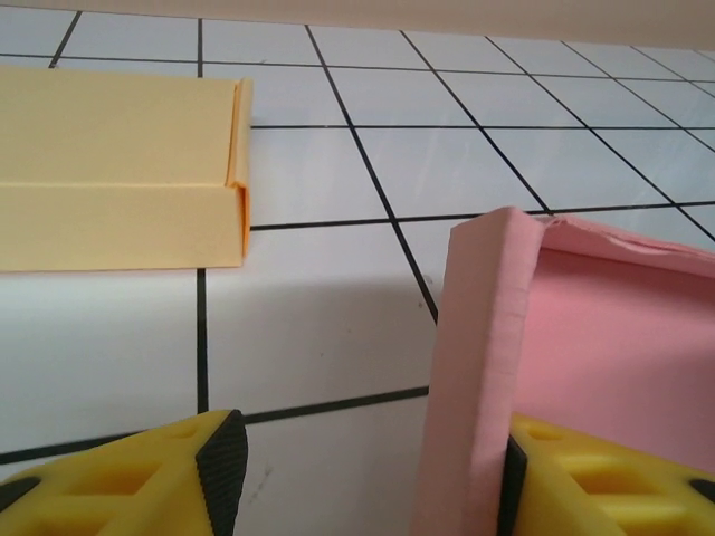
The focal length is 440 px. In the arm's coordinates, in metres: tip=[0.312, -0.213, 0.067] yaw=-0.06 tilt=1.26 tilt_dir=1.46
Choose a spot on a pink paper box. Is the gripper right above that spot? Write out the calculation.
Pink paper box: pixel (577, 323)
Going straight down, the gripper lands at: (331, 519)
Gap right in the image: about 0.065 m
Gap up in the image: about 0.039 m
Image right, in the arm's axes = (cos(yaw), sin(yaw)) = (cos(-0.06), sin(-0.06)) = (0.998, -0.060)
Image up, in the arm's axes = (-sin(yaw), cos(yaw)) = (0.060, 0.998)
Move = gap right * image right + gap up * image up = 0.065 * (0.998, -0.060) + 0.039 * (0.060, 0.998) = (0.067, 0.035) m
New position = tip + move = (0.312, -0.213) + (0.067, 0.035) = (0.379, -0.178) m
Length of the move = sqrt(0.067^2 + 0.035^2) = 0.076 m
Lined up (within 0.02 m)? 0.076 >= 0.02, so no
